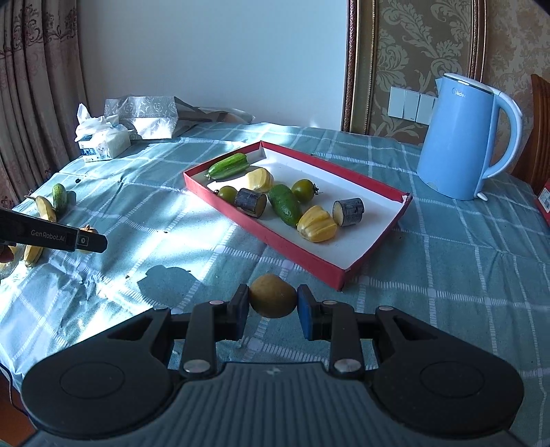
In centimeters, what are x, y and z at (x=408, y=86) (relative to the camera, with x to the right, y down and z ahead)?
(37.9, -39.5, 56.1)

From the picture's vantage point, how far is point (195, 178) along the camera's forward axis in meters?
0.43

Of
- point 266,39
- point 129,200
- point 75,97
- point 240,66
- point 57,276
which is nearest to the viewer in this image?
point 57,276

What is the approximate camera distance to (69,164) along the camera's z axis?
590mm

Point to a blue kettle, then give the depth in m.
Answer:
[462,138], 0.351 m

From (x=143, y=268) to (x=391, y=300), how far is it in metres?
0.30

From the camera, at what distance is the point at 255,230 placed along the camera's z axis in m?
0.32

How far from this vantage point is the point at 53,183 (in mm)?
507

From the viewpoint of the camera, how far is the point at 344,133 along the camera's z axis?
647 mm

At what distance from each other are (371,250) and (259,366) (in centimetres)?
24.4

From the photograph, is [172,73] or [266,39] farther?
[172,73]

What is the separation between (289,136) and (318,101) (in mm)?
203

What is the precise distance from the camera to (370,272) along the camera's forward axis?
28.4 cm

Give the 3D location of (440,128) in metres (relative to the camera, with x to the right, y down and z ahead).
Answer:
(0.319, -0.191, 0.386)

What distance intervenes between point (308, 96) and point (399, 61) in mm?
297

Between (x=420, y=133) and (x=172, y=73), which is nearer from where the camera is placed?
(x=420, y=133)

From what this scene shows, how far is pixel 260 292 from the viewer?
0.433 ft

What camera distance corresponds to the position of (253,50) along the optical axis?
665mm
